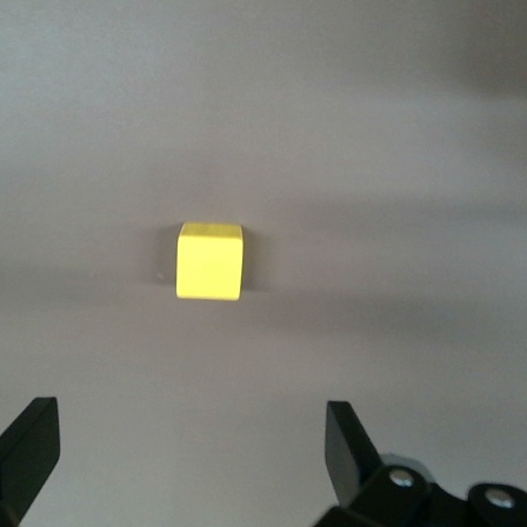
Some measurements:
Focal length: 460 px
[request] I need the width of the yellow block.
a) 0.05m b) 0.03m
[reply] a
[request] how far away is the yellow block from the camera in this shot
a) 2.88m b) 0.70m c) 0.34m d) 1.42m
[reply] c
